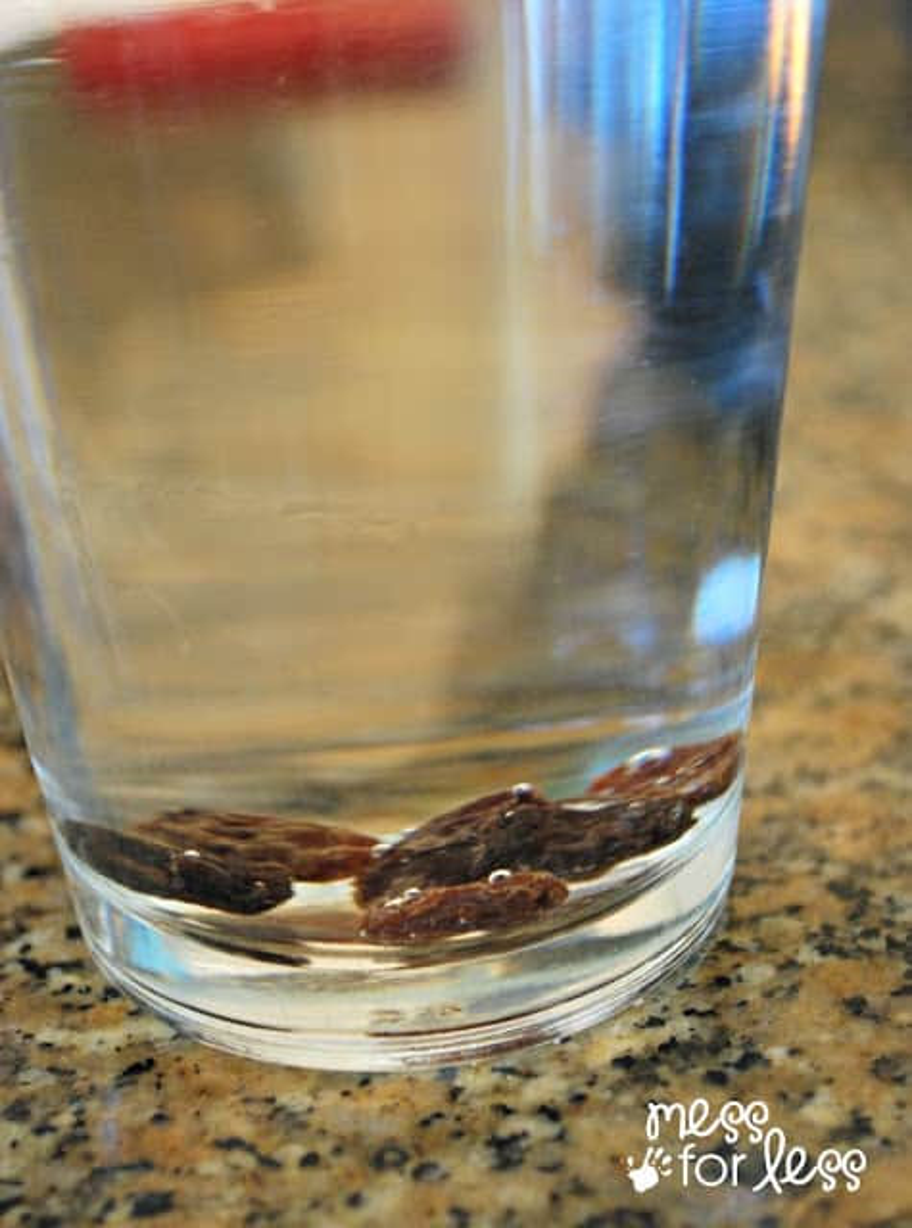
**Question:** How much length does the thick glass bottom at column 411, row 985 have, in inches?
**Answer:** around 2.0 in

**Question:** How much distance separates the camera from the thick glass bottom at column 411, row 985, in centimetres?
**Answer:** around 20.8 cm

